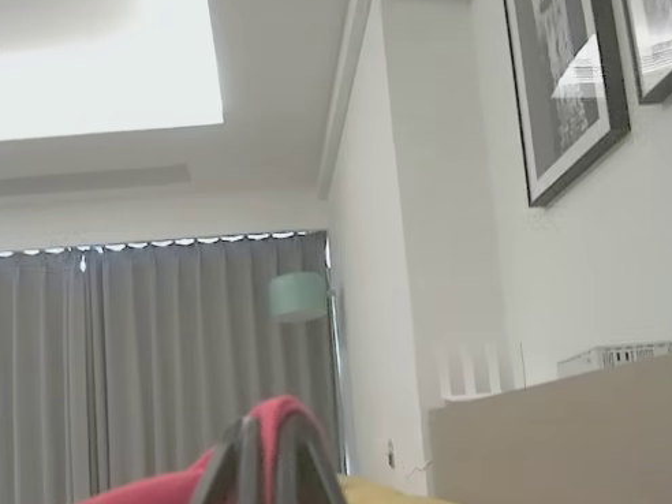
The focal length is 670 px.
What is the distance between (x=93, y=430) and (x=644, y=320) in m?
3.199

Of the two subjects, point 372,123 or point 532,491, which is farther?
point 372,123

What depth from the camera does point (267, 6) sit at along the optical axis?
104.88 inches

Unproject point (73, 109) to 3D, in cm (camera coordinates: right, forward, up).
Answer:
(-126.4, 329.2, 67.8)

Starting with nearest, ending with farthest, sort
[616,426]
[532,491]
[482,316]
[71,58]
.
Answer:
[616,426] < [532,491] < [482,316] < [71,58]

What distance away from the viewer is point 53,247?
4008 millimetres

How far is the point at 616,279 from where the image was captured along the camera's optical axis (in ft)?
4.727

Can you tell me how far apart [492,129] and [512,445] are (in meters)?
1.139

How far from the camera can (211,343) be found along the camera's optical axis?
391.6cm

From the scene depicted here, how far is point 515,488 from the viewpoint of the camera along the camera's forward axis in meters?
1.256

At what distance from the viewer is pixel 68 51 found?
288.0cm

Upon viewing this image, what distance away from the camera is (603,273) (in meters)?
1.496

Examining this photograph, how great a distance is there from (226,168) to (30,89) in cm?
115.3

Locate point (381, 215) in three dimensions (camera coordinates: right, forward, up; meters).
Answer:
(0.153, 2.443, 0.120)

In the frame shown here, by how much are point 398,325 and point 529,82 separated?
0.801m

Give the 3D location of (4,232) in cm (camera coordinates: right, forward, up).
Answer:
(-201.9, 401.4, 13.0)

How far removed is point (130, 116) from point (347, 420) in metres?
1.904

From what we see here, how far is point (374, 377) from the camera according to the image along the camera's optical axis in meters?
2.678

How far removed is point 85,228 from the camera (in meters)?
4.063

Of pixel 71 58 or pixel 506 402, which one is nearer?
pixel 506 402

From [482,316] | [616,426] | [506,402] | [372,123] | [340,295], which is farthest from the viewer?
[340,295]

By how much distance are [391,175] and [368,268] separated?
1.928ft
